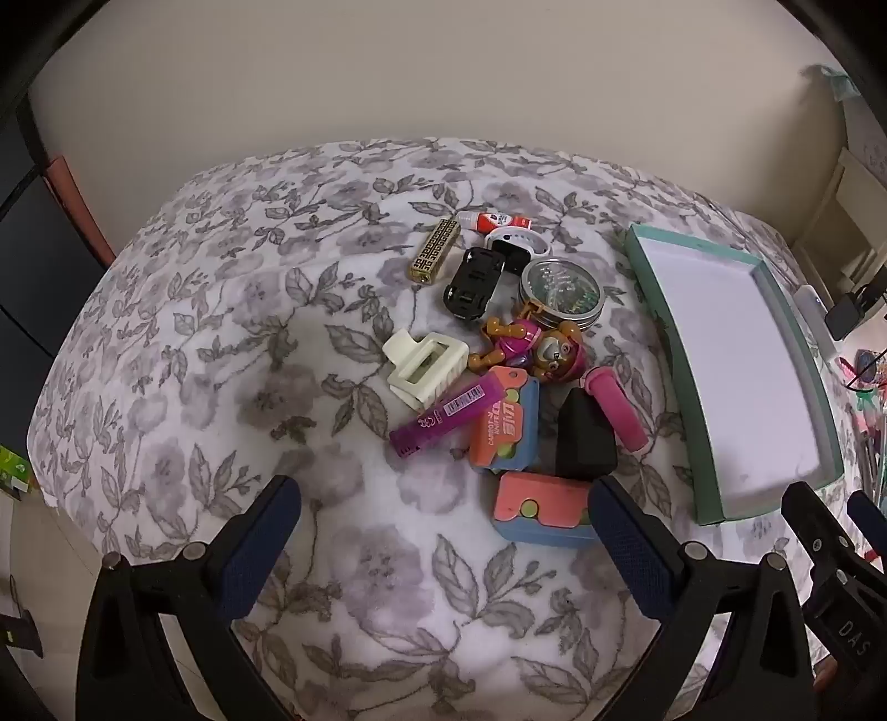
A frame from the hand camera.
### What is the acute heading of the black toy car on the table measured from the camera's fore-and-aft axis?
approximately 26°

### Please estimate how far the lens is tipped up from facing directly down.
approximately 31°

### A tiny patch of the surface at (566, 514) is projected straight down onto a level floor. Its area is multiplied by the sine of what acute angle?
approximately 86°

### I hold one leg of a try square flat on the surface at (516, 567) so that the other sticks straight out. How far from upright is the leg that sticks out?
approximately 0°

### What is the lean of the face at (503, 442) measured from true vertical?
approximately 81°

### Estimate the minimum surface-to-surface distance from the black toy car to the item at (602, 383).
approximately 8.9 centimeters

